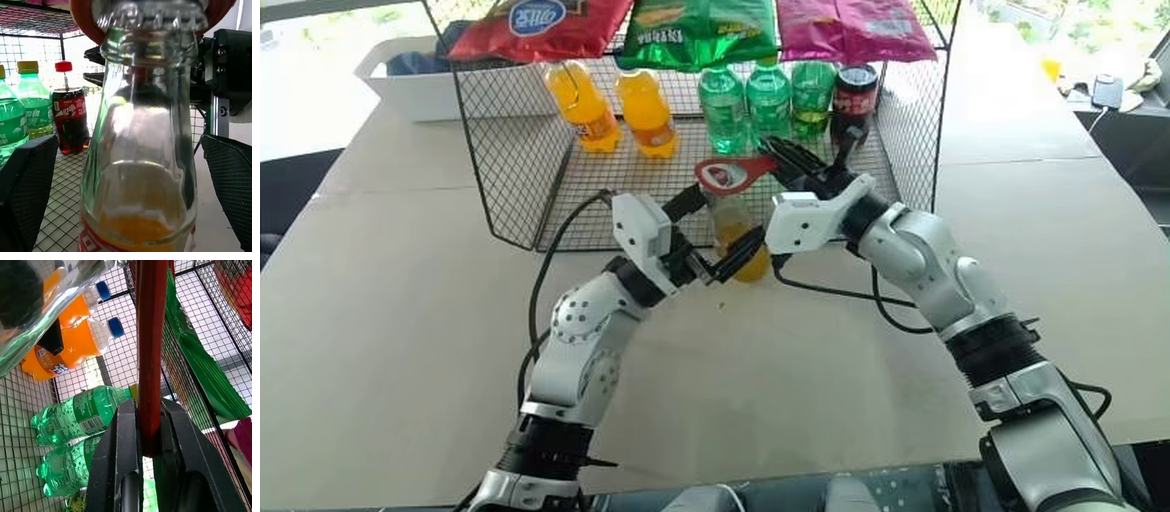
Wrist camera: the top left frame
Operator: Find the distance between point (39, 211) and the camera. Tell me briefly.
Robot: The camera is 0.072 m from point (39, 211).
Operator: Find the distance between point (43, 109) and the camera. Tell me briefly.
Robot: The camera is 0.312 m from point (43, 109).
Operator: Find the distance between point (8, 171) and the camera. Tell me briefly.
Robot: The camera is 0.062 m from point (8, 171).
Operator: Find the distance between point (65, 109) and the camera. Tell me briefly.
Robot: The camera is 0.341 m from point (65, 109).
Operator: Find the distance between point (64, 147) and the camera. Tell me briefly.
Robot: The camera is 0.367 m from point (64, 147).
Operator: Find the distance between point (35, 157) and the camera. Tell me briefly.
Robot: The camera is 0.070 m from point (35, 157).
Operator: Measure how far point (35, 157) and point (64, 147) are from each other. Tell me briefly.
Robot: approx 0.308 m
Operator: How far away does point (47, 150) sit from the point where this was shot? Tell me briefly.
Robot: Estimated at 0.083 m.
